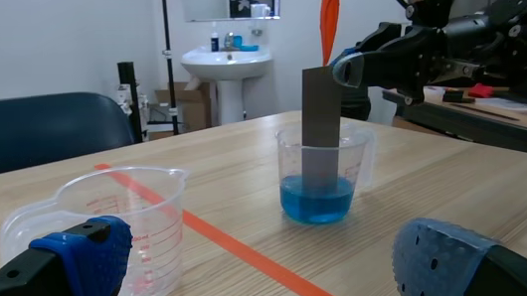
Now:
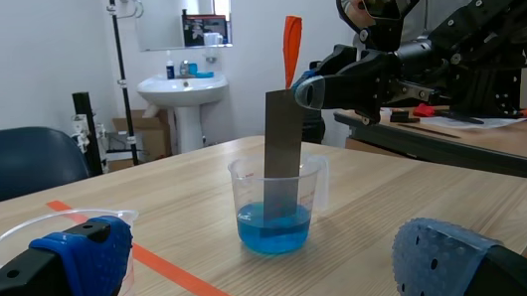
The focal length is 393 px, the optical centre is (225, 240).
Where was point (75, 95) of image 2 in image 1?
[120, 65]
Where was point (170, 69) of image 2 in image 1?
[215, 41]
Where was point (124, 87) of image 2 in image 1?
[169, 58]
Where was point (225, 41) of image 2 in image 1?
[272, 13]
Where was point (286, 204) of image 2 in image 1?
[327, 176]
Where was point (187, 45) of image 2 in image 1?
[233, 16]
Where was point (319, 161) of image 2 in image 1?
[367, 134]
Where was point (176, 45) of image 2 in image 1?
[222, 16]
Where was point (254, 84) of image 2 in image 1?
[299, 60]
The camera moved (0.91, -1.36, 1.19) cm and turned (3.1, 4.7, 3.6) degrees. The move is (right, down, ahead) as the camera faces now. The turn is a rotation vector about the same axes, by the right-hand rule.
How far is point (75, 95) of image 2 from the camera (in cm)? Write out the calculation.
Same point in image 1: (120, 65)
Lens distortion: small
Without the rotation = (120, 65) rotated by (-3.1, -4.7, -3.6) degrees = (77, 94)
Parallax in x = 77 − 75 = 2 px, too small to triangulate
Depth ≈ 178.6 cm
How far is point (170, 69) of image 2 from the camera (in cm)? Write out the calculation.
Same point in image 1: (215, 41)
Lens distortion: small
Without the rotation = (215, 41) rotated by (-3.1, -4.7, -3.6) degrees = (172, 68)
Parallax in x = 172 − 170 = 2 px, too small to triangulate
Depth ≈ 226.7 cm
